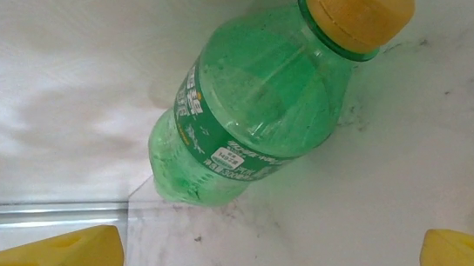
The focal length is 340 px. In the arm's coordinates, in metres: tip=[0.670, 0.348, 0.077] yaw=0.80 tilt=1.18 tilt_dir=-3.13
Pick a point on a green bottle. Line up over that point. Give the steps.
Green bottle: pixel (260, 96)
Where the gripper would land: (400, 239)
Error right in the image ≈ -0.009 m
Error up in the image ≈ 0.045 m
Image right, in the arm's axes = (cos(yaw), sin(yaw)) = (cos(0.80), sin(0.80)) = (0.697, 0.717)
Image up, in the arm's axes = (-sin(yaw), cos(yaw)) = (-0.717, 0.697)
Move = error right * image right + error up * image up = -0.009 * (0.697, 0.717) + 0.045 * (-0.717, 0.697) = (-0.039, 0.025) m
Target = tip + move = (0.670, 0.348) + (-0.039, 0.025) = (0.631, 0.373) m
Length of the move = sqrt((-0.039)^2 + 0.025^2) = 0.046 m
Lined up already (within 0.02 m)? 0.046 >= 0.02, so no
